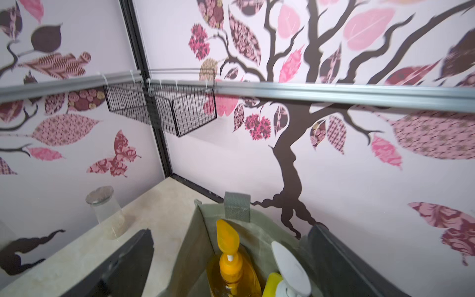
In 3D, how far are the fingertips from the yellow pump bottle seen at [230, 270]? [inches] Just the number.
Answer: 7.4
